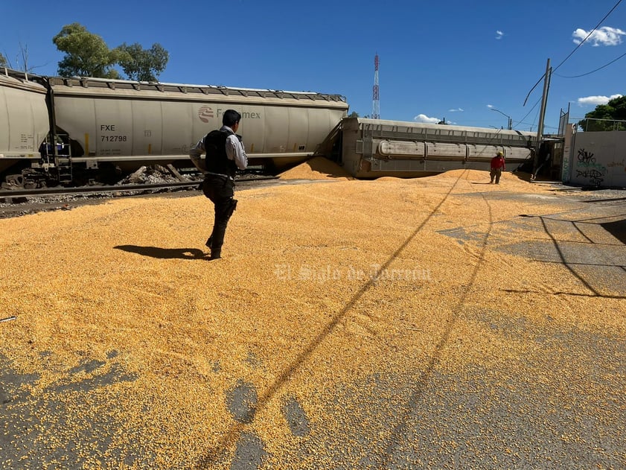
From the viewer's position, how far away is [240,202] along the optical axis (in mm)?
9118

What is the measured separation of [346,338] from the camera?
3.52m

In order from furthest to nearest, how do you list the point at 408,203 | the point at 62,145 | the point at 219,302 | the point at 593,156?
the point at 593,156 > the point at 62,145 > the point at 408,203 > the point at 219,302

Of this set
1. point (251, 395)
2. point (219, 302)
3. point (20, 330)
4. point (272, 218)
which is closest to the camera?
point (251, 395)

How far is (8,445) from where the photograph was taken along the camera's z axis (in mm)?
2212

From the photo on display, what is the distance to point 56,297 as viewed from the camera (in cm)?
378

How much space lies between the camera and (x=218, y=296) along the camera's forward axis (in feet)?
13.6

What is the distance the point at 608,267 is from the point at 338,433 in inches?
214

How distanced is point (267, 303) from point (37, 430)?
6.85 ft

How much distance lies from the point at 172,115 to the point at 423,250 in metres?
12.2

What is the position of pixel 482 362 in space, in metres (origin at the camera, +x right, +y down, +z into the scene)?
(1.31, 0.98, 3.24)

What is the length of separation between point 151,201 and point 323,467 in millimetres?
8199

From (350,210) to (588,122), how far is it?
18.0 m

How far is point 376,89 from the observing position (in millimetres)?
74615

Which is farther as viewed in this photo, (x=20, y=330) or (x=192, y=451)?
(x=20, y=330)

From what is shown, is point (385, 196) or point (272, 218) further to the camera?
point (385, 196)

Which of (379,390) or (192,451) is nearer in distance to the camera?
(192,451)

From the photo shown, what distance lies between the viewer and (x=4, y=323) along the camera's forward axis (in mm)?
3361

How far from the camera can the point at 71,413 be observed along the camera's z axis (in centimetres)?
247

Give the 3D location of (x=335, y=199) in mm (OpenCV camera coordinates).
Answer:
(560, -879, 10562)

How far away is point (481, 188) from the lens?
1685 centimetres

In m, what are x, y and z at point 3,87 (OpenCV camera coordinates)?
(-8.09, -3.85, 10.99)

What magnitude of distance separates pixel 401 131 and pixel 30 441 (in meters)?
20.1
